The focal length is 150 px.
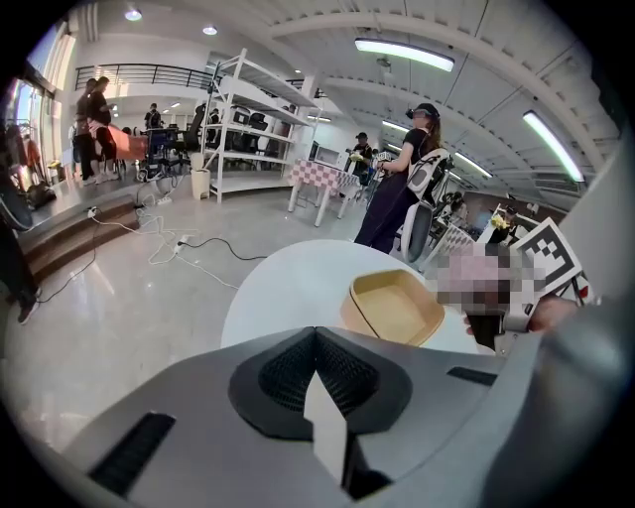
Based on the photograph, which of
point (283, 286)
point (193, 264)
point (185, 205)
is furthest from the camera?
point (185, 205)

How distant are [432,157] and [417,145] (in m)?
0.134

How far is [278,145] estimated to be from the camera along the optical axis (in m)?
3.002

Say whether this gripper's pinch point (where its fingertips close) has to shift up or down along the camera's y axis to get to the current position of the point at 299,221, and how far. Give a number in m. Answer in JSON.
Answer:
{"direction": "up", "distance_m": 0.523}

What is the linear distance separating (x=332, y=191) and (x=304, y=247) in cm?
152.5

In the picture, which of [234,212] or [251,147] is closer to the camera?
[234,212]

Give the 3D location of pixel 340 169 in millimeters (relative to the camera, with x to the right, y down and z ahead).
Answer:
(352, -1171, 1793)

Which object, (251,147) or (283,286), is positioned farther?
(251,147)

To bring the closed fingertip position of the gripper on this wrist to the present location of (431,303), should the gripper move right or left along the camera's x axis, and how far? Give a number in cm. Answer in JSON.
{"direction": "right", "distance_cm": 19.3}

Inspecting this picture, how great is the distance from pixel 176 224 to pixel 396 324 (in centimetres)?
183.8

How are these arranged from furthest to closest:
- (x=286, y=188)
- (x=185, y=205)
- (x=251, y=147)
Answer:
(x=286, y=188)
(x=251, y=147)
(x=185, y=205)

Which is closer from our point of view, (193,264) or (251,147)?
(193,264)

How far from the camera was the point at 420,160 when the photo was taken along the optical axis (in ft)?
2.514

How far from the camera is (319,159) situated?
1.749m

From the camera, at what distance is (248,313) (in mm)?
175

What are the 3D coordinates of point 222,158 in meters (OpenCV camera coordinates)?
(-1.103, -1.200, 1.443)

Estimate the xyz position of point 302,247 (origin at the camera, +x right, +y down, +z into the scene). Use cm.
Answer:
(-2.7, -2.2, 32.6)

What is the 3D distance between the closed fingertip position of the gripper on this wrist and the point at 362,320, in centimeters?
8.9

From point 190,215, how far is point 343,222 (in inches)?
83.54

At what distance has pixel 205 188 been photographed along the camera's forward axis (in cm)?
165.8

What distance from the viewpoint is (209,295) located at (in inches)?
30.98

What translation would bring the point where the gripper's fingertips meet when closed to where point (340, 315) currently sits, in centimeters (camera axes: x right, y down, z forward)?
(3.3, 3.6, 11.1)

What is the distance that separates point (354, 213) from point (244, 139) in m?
2.584

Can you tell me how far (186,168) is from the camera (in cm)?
180.1

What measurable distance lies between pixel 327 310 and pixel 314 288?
0.045 meters

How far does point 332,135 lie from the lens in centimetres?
421.8

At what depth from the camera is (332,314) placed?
222mm
